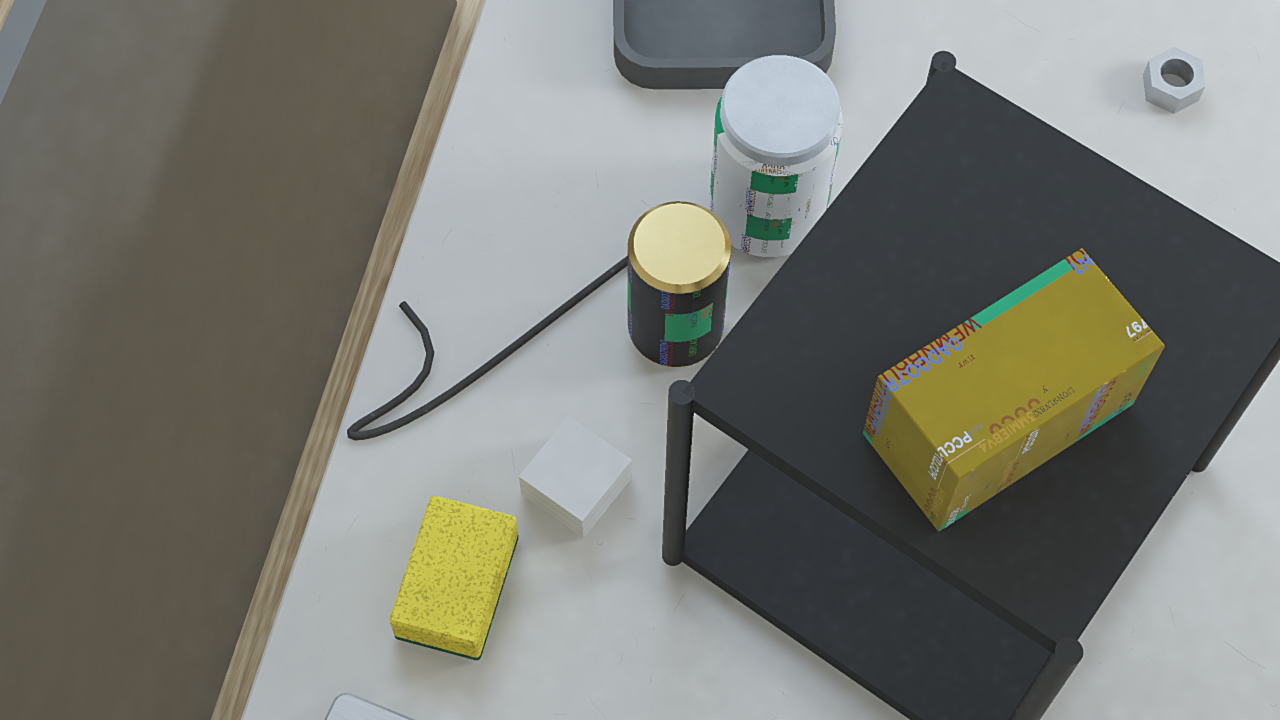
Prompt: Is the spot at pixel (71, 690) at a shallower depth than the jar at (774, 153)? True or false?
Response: false

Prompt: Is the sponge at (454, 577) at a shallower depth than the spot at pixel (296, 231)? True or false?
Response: true

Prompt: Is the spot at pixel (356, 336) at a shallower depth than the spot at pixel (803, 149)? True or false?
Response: false

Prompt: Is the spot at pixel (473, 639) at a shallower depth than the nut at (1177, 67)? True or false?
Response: true

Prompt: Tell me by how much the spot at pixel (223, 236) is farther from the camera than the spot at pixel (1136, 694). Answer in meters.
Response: approximately 0.46 meters

